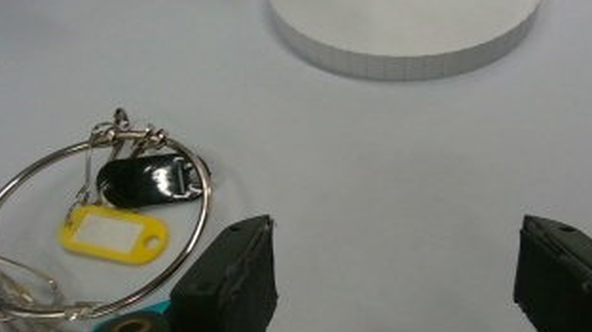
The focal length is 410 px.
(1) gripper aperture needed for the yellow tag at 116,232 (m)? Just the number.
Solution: 0.022
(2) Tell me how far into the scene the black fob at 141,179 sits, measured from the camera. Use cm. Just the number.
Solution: 18.3
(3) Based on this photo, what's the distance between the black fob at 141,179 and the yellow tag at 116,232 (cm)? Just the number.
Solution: 2.5
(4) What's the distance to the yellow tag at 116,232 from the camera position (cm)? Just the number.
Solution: 17.8
